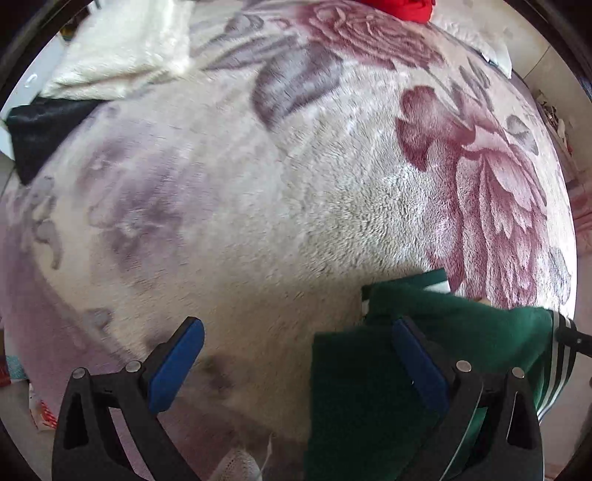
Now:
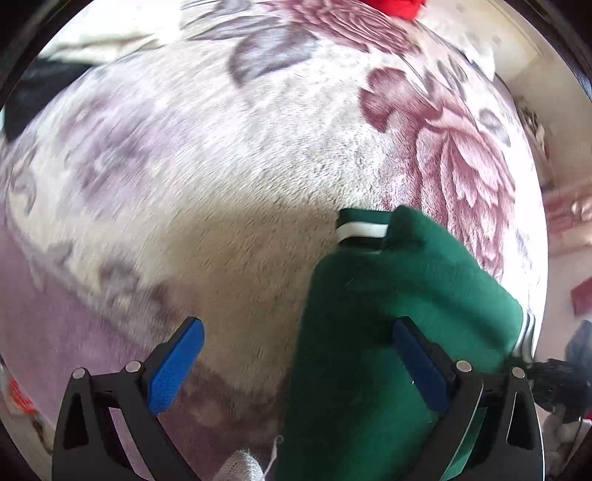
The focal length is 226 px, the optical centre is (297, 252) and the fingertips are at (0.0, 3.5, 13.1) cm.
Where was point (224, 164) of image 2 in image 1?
[265, 229]
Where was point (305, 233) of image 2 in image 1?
[353, 299]
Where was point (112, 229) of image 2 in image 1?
[153, 300]
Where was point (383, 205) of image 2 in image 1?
[428, 257]
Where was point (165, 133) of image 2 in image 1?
[195, 191]
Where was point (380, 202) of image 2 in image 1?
[425, 255]
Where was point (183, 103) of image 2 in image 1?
[209, 153]
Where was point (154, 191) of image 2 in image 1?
[192, 261]
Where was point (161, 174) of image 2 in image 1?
[198, 242]
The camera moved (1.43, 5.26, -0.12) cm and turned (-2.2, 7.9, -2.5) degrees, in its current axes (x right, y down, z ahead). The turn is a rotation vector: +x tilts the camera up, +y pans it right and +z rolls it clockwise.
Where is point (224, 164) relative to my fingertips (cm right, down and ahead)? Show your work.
In image 1: (265, 229)
Lens distortion: too large to triangulate
Depth by eye ≈ 19.1 cm
Right of the camera ≈ -6.7 cm
Down from the camera ≈ -8.2 cm
Offset = (right, down, depth) - fingertips = (-6.7, -8.2, 19.1) - (0.0, 3.5, 13.1) = (-6.7, -11.7, 6.0) cm
Between the fingers? no
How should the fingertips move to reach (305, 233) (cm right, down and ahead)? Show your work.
In image 1: (353, 299)
Lens distortion: small
Without the rotation = (353, 299) rotated by (2.2, -7.9, 2.5) degrees = (319, 291)
Shift in y = 291 - 233 = 58 px
Pixels from centre = 291 - 252 = 39 px
Depth = (focal length · move down - pixels from centre · move ahead) / shift = (226 · 5.26 - 39 · (-0.12)) / 58 = (1188.76 - (-4.68)) / 58 = 1193.44 / 58 = 20.6 cm
Right of the camera = (x - centre x) · depth / focal length = (305 - 297) · 20.6 / 226 = 0.7 cm
Down from the camera = (y - centre y) · depth / focal length = (233 - 252) · 20.6 / 226 = -1.7 cm
Offset = (right, down, depth) - fingertips = (0.7, -1.7, 20.6) - (0.0, 3.5, 13.1) = (0.7, -5.2, 7.5) cm
Between the fingers? no
